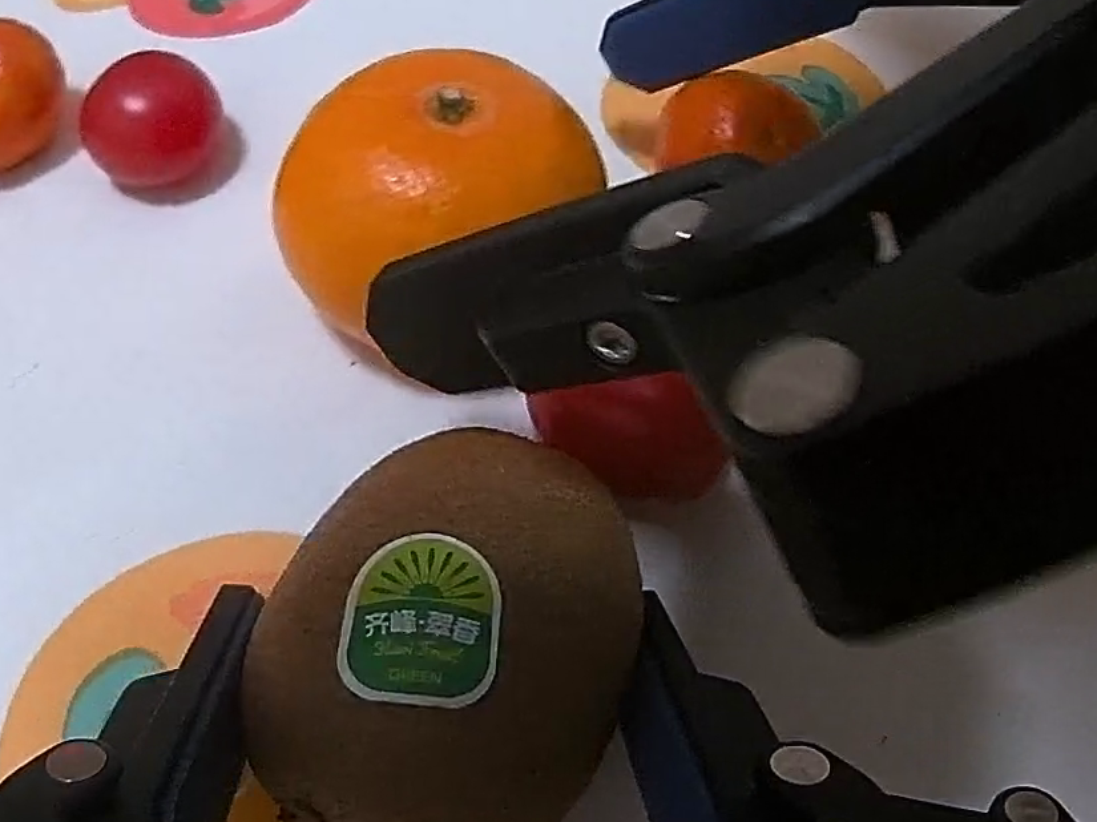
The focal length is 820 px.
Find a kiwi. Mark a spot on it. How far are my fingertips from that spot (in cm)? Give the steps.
Where the fingertips would meet: at (437, 615), depth ≈ 13.1 cm
Kiwi: at (446, 649), depth ≈ 8.6 cm
Forward = object depth - fingertip depth = 8.6 - 13.1 = -4.5 cm
Right of the fingertips ≈ 0.1 cm
Down from the fingertips ≈ -0.8 cm
Total distance = sqrt(forward^2 + right^2 + down^2) = sqrt((-4.5)^2 + 0.1^2 + (-0.8)^2) = 4.6 cm
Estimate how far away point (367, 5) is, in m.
0.212
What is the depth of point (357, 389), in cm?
15.1
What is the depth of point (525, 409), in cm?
14.8
